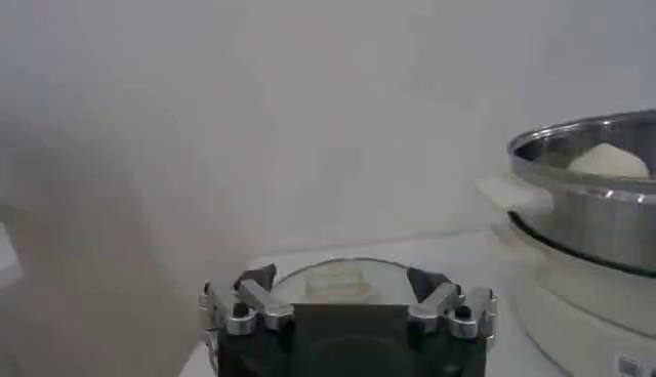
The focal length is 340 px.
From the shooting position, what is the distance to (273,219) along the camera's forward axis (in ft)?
2.313

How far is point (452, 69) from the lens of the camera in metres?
0.566

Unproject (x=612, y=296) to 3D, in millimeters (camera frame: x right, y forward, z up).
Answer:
(231, 271, -87)

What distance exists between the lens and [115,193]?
73.0 cm

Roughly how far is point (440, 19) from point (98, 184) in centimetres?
75.1

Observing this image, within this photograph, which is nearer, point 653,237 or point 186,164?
point 653,237

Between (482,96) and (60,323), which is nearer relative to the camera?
(482,96)

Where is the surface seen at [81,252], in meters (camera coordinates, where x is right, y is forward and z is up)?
(-0.580, 0.796, -0.152)

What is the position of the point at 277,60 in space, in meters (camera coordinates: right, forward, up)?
(-0.086, 0.598, 0.227)

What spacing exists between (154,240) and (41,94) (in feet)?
1.204

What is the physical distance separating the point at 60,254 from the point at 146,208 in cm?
27.9

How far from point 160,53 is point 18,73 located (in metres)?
0.306

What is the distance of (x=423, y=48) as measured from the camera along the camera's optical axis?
1.844 ft

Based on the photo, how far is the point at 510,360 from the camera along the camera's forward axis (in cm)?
37.1

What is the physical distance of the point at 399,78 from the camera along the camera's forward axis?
1.906 feet

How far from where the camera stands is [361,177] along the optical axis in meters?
0.649

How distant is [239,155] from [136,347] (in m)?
0.620

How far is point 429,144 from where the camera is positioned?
0.610 meters

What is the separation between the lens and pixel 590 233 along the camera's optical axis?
0.884 feet

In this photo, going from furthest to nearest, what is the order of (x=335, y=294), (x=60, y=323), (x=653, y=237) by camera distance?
(x=60, y=323) > (x=335, y=294) > (x=653, y=237)

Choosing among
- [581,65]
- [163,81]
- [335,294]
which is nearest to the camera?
[335,294]

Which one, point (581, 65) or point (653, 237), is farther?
point (581, 65)

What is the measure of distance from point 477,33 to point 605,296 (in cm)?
43.7
